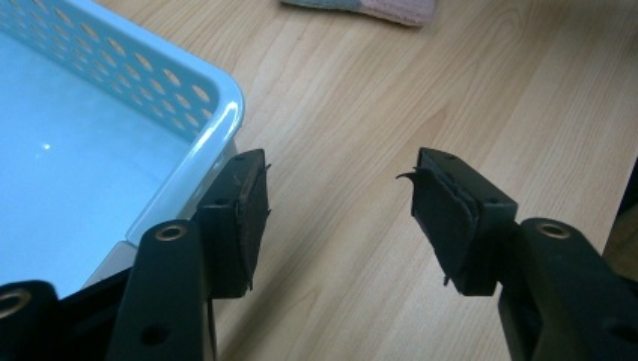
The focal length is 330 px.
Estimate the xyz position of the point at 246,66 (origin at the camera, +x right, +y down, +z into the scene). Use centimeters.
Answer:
(-5.0, -7.8, 22.4)

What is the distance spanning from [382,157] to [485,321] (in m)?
0.11

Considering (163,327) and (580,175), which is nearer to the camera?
(163,327)

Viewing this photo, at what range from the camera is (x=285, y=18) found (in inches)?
9.50

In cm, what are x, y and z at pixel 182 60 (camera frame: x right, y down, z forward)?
(-5.1, -4.5, 12.1)

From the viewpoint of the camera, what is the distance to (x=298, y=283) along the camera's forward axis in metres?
0.18

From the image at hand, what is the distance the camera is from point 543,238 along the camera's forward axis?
69 millimetres

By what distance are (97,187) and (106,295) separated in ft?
0.49

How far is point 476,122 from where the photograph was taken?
218mm

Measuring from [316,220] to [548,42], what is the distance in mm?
225

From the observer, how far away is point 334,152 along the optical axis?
0.20 meters

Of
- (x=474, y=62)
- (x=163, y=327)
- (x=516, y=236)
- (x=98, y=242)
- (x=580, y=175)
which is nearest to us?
(x=163, y=327)

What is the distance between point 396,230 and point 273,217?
2.82 inches

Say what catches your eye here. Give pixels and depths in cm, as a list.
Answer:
- blue basket [218, 94]: 11.8 cm

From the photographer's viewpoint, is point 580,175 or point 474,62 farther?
point 474,62

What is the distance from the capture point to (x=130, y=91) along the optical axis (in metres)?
0.18

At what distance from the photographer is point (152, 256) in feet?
0.22

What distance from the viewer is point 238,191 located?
0.08 metres
